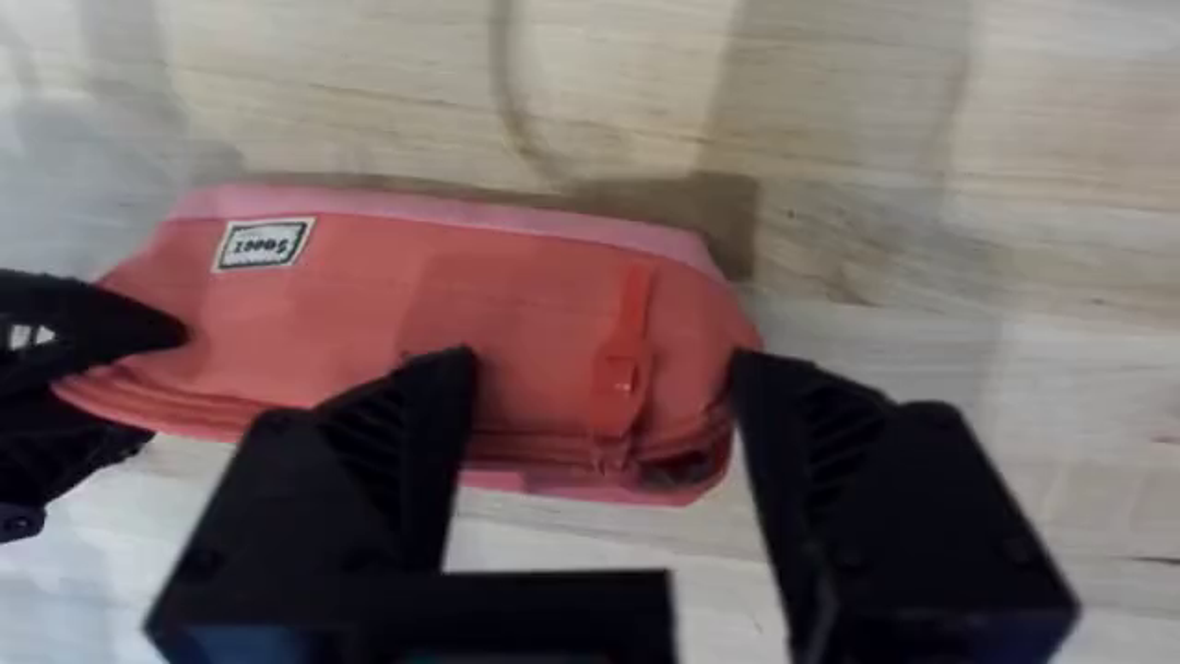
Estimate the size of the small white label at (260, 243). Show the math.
Physical span: about 3.1 cm
Opposite edges: (220, 246), (307, 240)
Span in the image = sqrt((307 - 220)^2 + (246 - 240)^2) = 87 px
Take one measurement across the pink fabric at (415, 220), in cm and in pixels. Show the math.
Physical span: about 19.8 cm
Opposite edges: (189, 194), (709, 254)
Span in the image = sqrt((709 - 189)^2 + (254 - 194)^2) = 523 px
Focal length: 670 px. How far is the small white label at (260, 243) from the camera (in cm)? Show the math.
Depth = focal length * physical span / span in the image = 670 * 3.1 / 87 = 23.9 cm
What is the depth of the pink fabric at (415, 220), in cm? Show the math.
Depth = focal length * physical span / span in the image = 670 * 19.8 / 523 = 25.4 cm
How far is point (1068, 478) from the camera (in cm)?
27.8
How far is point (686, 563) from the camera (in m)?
0.327
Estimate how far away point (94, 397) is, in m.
0.204
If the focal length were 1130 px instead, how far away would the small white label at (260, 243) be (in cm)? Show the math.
Depth = focal length * physical span / span in the image = 1130 * 3.1 / 87 = 40.3 cm
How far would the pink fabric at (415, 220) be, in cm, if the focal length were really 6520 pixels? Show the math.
Depth = focal length * physical span / span in the image = 6520 * 19.8 / 523 = 246.8 cm
